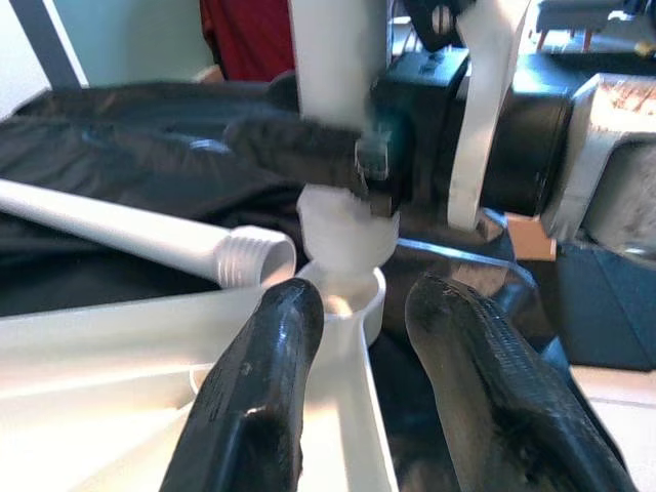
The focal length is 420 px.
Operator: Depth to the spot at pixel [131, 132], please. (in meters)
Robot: 0.484 meters
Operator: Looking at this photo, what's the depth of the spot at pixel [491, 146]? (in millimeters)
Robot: 133 millimeters
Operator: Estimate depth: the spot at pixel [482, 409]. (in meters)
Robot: 0.063 meters
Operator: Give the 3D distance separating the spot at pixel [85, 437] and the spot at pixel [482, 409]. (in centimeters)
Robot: 21.4 centimeters
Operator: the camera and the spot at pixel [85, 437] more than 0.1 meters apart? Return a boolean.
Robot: true
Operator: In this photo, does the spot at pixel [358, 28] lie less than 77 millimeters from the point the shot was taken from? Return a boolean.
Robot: false
